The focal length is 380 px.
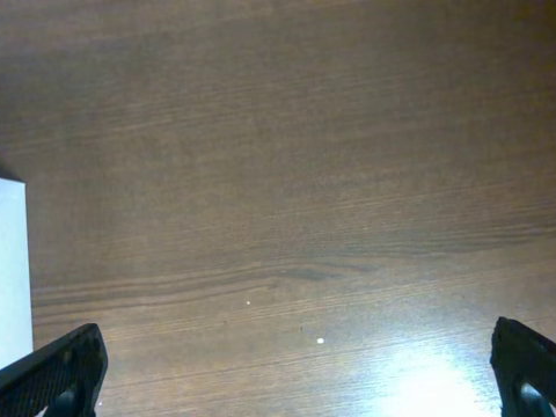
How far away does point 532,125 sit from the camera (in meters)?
0.380

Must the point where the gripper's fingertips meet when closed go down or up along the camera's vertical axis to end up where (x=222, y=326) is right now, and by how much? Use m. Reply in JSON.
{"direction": "down", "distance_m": 0.080}

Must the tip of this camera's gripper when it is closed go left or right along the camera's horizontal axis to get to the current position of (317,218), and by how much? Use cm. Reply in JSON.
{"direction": "right", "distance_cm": 3.8}

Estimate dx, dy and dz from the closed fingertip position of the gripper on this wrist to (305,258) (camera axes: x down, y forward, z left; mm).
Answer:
(15, 275, -25)

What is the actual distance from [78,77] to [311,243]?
0.949ft

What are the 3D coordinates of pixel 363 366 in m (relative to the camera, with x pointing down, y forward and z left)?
(0.154, 0.364, -0.083)

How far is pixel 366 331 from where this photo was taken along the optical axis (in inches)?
14.41

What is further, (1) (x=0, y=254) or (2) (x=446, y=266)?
(2) (x=446, y=266)

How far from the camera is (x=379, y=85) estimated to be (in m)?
0.382

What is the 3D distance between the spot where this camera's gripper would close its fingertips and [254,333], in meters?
0.285

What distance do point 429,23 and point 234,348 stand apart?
38.5 centimetres

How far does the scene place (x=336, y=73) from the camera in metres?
0.383

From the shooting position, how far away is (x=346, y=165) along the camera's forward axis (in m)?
0.376

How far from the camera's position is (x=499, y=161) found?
0.377 meters

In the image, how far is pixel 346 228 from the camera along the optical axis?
37.2 centimetres

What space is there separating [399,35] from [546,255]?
0.270 meters

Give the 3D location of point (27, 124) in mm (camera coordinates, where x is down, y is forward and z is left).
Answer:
(-84, 378, 251)

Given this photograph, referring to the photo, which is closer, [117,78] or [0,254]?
[0,254]

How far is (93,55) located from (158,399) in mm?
348

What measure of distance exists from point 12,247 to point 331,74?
1.136 ft

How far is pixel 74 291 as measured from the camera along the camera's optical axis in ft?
1.205

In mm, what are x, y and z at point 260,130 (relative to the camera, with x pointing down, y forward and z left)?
(-78, 379, 18)

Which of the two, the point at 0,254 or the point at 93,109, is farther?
the point at 93,109

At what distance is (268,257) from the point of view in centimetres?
37.0

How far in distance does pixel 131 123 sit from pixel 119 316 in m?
0.191
